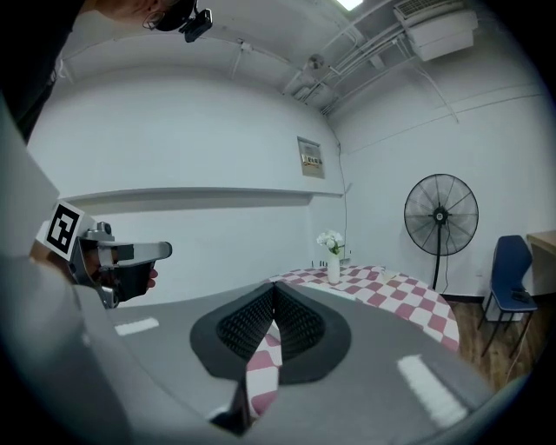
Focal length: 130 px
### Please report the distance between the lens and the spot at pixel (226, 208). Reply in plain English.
Approximately 1203 millimetres.

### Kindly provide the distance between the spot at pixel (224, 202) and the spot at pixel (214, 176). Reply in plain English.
Roughly 274 millimetres in a straight line.

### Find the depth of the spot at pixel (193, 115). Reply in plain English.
Depth: 917 millimetres.

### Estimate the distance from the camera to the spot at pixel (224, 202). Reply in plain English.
The spot at pixel (224, 202) sits about 1198 millimetres away.

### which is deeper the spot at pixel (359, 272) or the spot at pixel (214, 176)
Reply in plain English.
The spot at pixel (214, 176) is further.

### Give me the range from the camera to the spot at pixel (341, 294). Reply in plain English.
The camera is 477 millimetres from the spot at pixel (341, 294).

